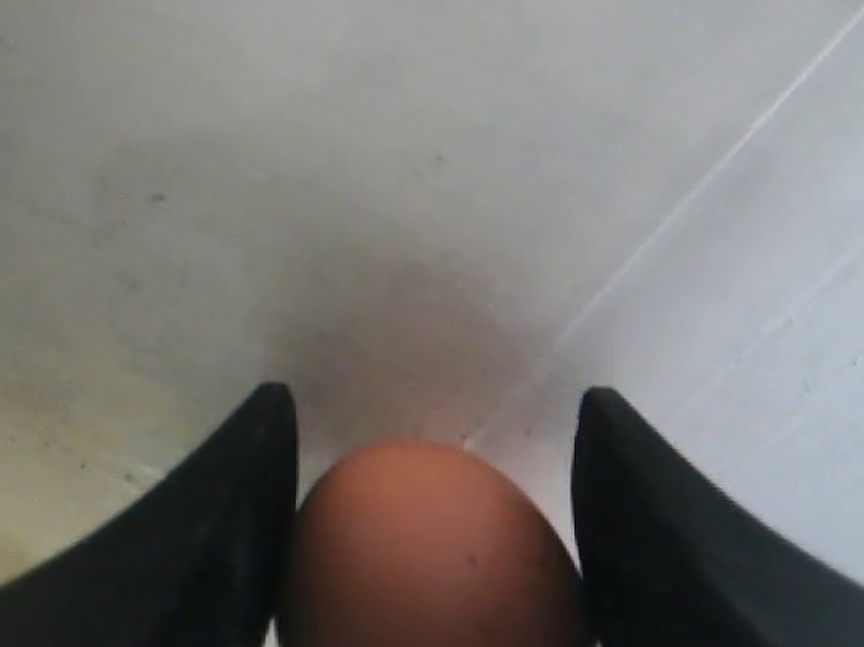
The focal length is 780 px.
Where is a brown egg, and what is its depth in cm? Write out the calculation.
Location: (420, 551)
Endpoints: (293, 544), (560, 544)
Size in the image = 560 - 293 = 267 px
Actual size: about 3.4 cm
Distance = focal length * actual size / size in the image = 780 * 3.4 / 267 = 9.9 cm
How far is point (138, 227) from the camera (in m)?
0.111
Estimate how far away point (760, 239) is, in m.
0.114
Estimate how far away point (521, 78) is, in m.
0.105
